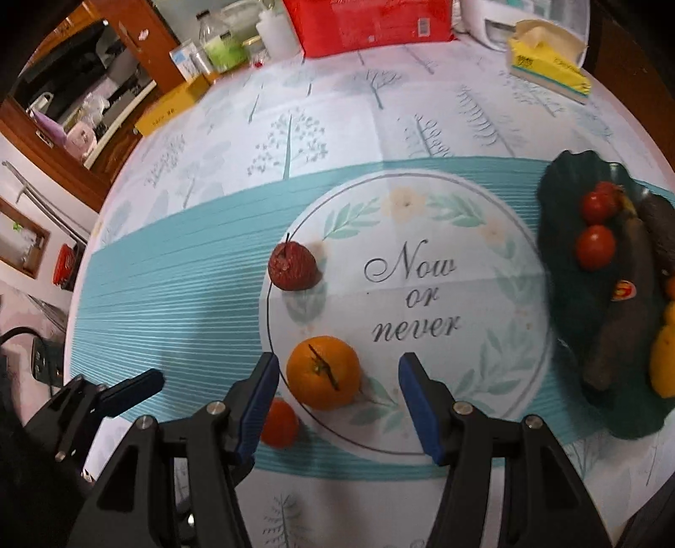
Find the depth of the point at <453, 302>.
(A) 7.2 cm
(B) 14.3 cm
B
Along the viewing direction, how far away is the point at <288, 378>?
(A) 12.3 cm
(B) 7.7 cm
A
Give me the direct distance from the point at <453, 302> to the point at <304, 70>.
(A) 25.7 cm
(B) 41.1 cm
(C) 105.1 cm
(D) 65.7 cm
B
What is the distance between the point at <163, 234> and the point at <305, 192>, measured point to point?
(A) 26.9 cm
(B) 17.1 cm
B
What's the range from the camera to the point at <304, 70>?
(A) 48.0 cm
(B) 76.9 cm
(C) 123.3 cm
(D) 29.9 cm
D
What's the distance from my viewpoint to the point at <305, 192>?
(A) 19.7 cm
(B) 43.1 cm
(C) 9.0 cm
A
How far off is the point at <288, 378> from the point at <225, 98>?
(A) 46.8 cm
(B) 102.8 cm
A
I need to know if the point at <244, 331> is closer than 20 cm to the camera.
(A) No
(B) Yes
B
